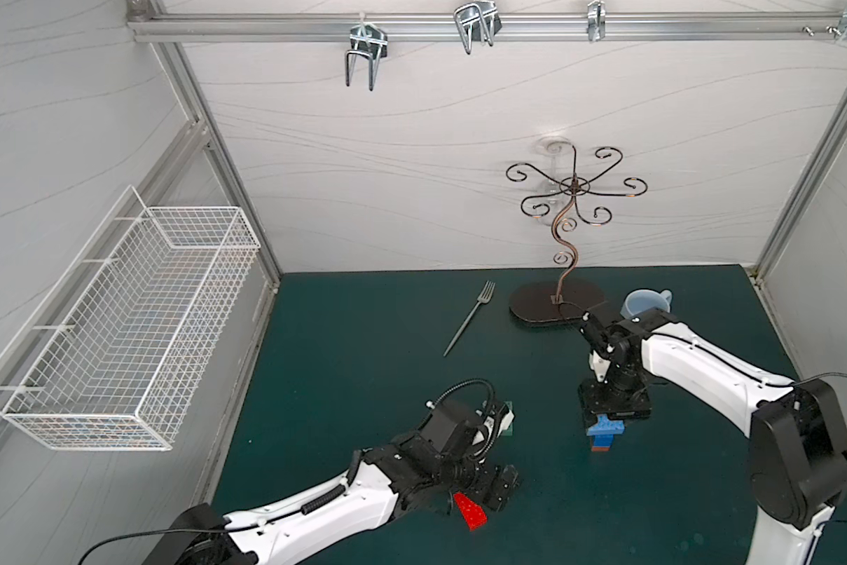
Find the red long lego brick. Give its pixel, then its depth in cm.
(475, 516), 85.6 cm
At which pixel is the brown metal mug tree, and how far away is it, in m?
(546, 302), 1.169 m
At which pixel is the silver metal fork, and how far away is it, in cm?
(489, 288), 119.0 cm
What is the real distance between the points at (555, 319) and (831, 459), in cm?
65.5
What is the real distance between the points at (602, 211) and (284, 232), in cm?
73.4
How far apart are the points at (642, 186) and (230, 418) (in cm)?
92.0
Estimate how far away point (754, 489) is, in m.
0.54
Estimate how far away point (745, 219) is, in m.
1.16
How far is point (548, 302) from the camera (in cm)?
116.8
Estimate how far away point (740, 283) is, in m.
1.25
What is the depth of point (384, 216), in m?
1.14
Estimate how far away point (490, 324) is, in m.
1.16
